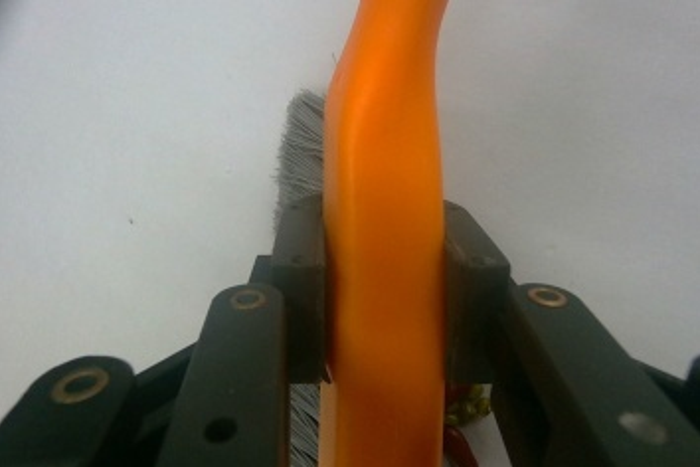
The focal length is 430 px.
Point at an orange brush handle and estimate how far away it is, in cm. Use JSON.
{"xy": [384, 222], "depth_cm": 7.8}
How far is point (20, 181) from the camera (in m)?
0.189
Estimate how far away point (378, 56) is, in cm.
7.1
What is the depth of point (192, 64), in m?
0.163
